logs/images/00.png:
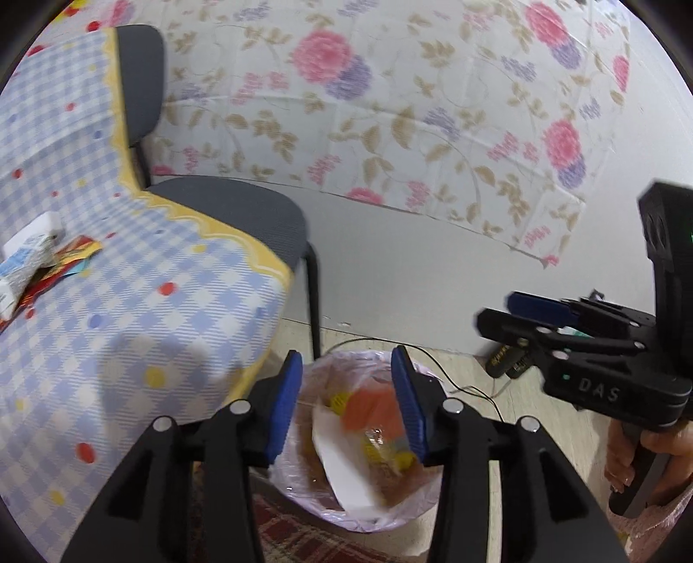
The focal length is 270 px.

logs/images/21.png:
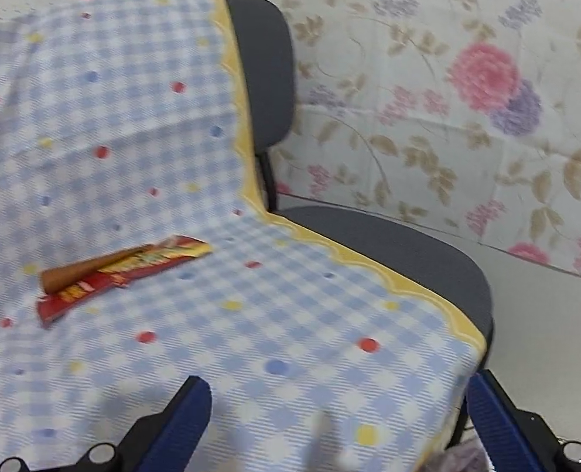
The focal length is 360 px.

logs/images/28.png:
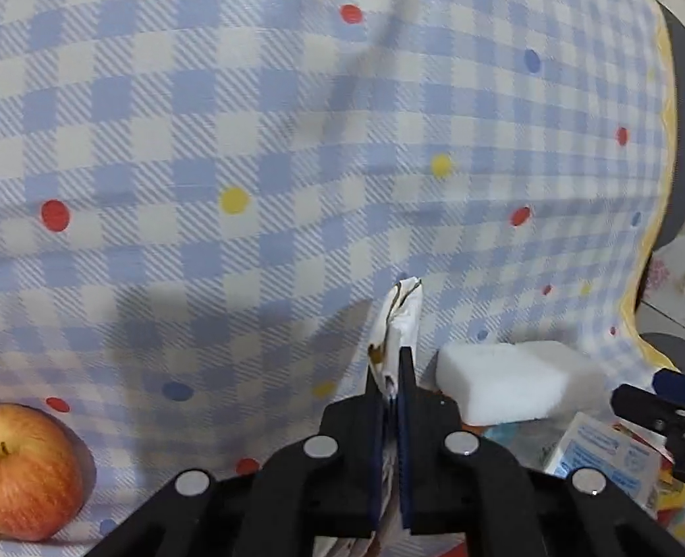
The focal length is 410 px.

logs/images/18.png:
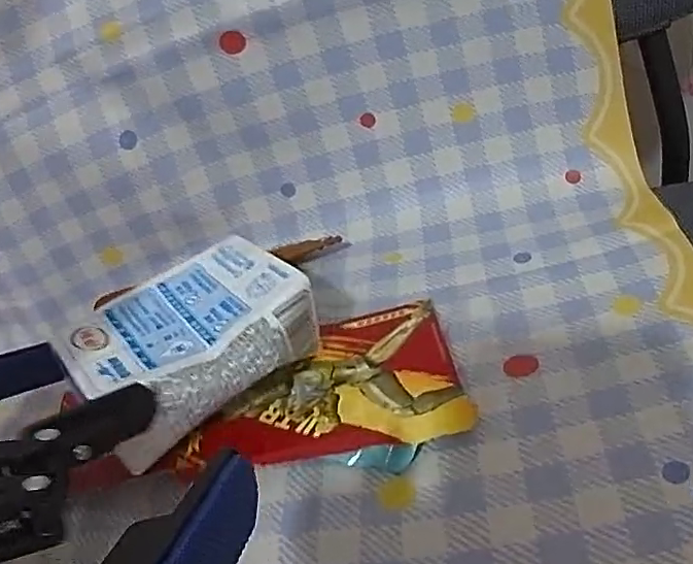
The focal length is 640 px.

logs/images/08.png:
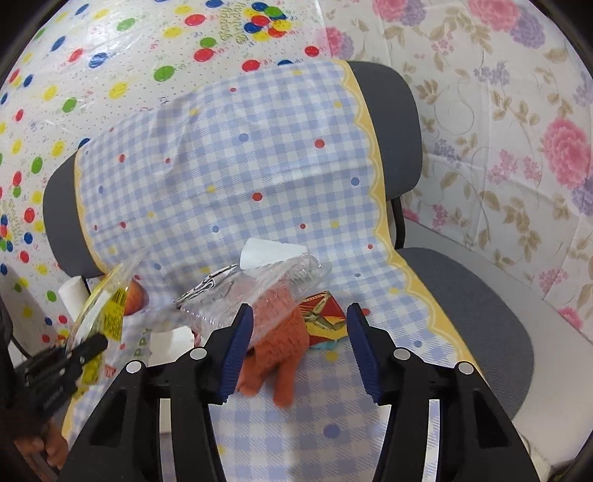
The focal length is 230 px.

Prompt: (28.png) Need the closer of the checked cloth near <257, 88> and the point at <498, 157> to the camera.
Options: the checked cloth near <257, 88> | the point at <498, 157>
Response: the checked cloth near <257, 88>

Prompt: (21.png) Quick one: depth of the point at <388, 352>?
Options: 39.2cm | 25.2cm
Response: 25.2cm

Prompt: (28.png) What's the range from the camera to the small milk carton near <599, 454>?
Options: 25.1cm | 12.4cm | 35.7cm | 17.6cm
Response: 17.6cm

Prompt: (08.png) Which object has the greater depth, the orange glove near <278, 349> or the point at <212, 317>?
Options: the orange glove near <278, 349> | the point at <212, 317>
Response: the point at <212, 317>

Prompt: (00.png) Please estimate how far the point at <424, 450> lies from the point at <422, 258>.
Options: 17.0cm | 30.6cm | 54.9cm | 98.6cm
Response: 54.9cm

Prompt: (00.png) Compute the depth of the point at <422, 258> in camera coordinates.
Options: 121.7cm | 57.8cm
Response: 57.8cm

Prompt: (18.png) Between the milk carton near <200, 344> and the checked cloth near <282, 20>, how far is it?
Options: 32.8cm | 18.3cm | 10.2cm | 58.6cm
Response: 18.3cm

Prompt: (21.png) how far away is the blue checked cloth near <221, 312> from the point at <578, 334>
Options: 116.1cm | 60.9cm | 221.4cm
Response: 60.9cm

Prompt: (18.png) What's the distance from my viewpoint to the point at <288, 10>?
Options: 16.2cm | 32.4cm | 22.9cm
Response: 32.4cm

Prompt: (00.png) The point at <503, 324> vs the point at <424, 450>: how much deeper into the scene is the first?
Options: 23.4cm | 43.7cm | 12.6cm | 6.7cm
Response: 6.7cm

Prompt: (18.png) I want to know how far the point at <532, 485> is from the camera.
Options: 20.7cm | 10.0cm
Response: 20.7cm

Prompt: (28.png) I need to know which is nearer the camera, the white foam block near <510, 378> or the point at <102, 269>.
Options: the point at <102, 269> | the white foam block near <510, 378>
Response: the point at <102, 269>

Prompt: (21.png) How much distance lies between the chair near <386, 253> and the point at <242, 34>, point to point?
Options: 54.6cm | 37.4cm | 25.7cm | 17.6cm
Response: 37.4cm

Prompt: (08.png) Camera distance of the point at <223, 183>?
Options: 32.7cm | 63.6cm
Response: 32.7cm

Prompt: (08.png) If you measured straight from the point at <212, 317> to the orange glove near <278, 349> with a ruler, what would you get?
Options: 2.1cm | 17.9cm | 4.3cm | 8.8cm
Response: 8.8cm

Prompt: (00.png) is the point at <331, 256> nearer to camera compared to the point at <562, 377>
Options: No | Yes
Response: No

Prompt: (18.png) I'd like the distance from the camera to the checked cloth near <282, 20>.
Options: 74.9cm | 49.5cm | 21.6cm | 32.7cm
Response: 32.7cm

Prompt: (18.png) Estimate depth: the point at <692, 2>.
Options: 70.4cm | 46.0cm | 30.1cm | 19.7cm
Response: 30.1cm

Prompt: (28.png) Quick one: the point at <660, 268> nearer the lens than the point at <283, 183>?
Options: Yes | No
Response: No

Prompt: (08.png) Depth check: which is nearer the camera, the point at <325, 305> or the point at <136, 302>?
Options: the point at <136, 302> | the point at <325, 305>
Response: the point at <325, 305>

